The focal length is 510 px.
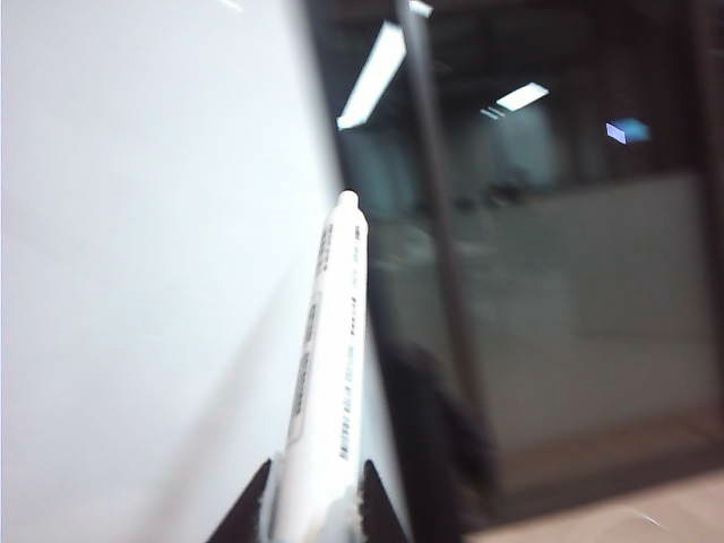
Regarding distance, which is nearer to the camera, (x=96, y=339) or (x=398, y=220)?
(x=96, y=339)

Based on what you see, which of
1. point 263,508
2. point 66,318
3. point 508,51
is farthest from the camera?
point 508,51

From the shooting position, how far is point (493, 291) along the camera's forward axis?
5.916ft

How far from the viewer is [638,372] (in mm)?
1889

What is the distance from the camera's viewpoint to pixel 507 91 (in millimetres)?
1741

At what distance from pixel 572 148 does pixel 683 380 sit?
955mm

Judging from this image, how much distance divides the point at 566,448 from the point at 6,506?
6.409 feet

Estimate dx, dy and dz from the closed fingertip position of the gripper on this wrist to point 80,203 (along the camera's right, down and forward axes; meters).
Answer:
(-0.127, -0.069, 0.148)

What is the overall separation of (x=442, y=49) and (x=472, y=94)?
0.176 metres

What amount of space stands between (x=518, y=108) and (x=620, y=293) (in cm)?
75.1

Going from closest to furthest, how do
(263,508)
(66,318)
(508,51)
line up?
(263,508) < (66,318) < (508,51)

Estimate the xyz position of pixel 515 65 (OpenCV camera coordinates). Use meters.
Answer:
(0.494, -0.690, 1.739)

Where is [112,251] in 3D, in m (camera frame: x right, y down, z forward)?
(-0.122, -0.009, 0.247)

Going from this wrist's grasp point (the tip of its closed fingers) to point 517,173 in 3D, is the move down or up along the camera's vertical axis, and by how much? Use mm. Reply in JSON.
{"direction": "up", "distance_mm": 368}

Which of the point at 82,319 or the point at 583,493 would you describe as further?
the point at 583,493

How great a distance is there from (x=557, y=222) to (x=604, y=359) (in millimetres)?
533

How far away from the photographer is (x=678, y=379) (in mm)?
1906

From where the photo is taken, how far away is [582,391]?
73.95 inches

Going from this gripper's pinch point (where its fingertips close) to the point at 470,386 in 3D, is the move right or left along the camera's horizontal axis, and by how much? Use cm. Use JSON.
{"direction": "right", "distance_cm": 37.0}

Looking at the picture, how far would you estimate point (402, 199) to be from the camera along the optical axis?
173.0cm

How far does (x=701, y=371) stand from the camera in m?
1.910

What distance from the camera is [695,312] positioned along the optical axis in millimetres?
1881

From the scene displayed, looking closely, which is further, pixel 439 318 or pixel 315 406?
pixel 439 318

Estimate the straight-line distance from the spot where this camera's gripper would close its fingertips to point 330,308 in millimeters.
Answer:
41

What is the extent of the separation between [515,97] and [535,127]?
122 millimetres

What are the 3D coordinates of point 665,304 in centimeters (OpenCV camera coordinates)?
(107.3, 12.6, 186.7)

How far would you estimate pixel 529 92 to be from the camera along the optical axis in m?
1.742
